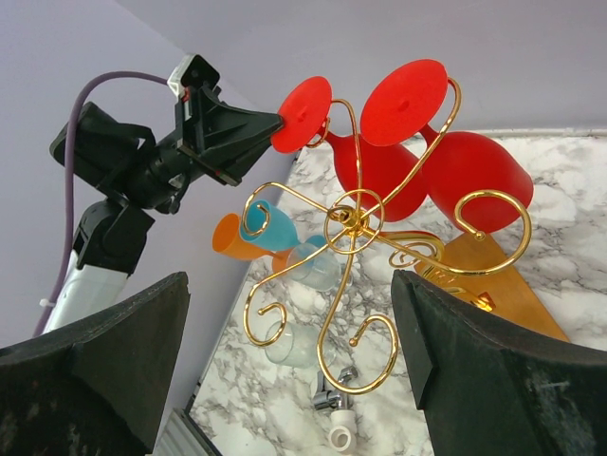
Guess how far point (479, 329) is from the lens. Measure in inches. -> That's 3.3 inches.
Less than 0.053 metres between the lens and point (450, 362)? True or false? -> False
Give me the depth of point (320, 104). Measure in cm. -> I'd estimate 31.7 centimetres.
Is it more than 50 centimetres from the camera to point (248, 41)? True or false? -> True
